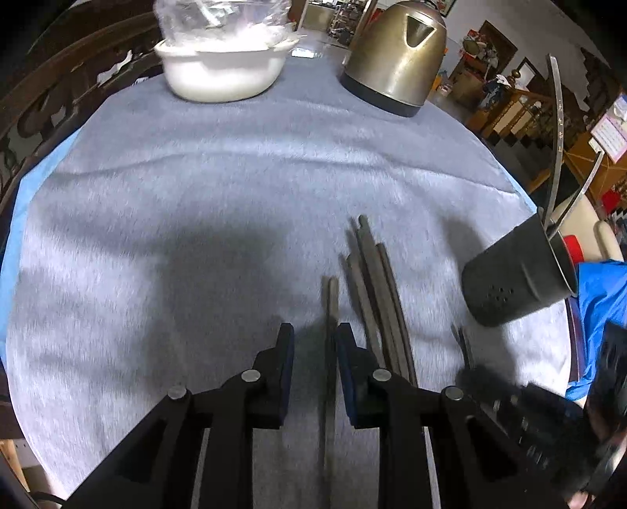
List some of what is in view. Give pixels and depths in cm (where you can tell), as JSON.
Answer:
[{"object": "grey cloth", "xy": [196, 196], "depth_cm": 16.1}, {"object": "dark utensil cup", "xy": [517, 274], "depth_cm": 13.4}, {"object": "brass kettle", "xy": [396, 59]}]

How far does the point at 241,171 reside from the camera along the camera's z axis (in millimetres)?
181

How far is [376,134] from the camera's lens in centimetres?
26.2

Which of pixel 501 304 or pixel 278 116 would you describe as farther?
pixel 278 116

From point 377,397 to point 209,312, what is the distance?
0.103 m

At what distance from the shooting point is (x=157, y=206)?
0.148m

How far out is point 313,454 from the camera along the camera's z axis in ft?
0.362

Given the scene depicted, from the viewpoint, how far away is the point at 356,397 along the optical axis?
0.070 m

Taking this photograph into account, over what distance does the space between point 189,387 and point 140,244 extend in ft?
0.321

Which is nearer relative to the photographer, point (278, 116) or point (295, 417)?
point (295, 417)

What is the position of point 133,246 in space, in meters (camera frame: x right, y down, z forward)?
(-0.121, -0.015, 0.128)

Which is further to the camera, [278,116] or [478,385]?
[278,116]

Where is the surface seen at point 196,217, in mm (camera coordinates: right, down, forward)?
(-82, -37, 154)

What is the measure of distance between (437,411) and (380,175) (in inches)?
8.52

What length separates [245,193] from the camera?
0.566 feet

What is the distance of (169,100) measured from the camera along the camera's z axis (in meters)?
0.207

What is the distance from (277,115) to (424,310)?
24.9 cm

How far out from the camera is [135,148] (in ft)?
0.538
